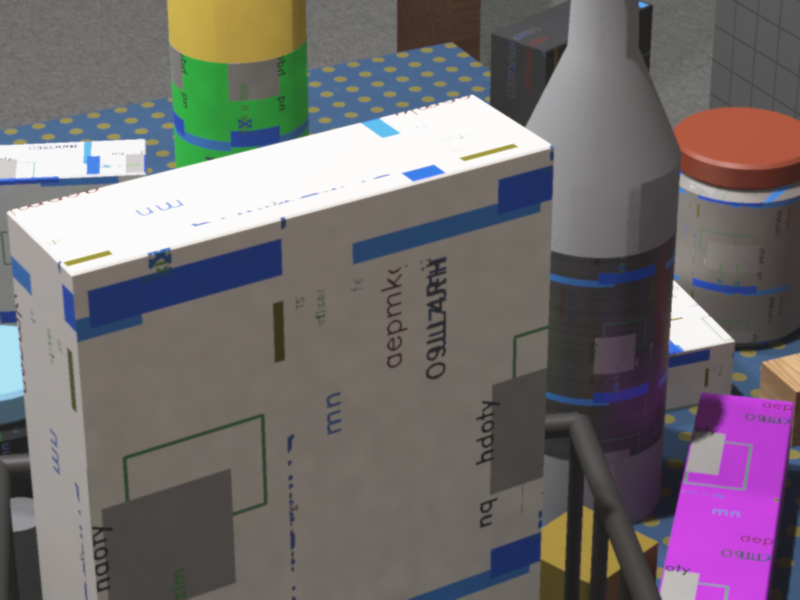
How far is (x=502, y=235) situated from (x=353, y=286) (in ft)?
0.203

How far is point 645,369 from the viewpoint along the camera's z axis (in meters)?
1.092

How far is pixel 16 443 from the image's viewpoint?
98.9 centimetres

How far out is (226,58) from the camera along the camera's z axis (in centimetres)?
125.2

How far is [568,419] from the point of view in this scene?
0.961 metres

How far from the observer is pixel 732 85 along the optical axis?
5.853 feet

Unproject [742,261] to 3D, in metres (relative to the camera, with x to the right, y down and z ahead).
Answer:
(0.185, -0.021, 1.252)

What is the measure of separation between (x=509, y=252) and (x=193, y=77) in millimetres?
465

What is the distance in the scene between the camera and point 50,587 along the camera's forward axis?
84.9 cm

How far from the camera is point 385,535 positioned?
2.838 ft

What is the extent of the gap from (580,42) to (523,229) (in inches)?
8.56

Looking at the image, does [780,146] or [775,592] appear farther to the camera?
[780,146]

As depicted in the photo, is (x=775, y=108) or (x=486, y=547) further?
(x=775, y=108)

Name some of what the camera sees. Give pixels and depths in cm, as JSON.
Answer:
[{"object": "jar", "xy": [741, 220], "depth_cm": 124.0}]

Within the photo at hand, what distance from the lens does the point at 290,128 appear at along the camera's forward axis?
1.287m

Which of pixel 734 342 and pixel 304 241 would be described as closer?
pixel 304 241

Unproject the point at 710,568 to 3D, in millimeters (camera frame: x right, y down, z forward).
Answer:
(138, 119, 1030)

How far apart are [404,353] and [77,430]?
12.5 cm
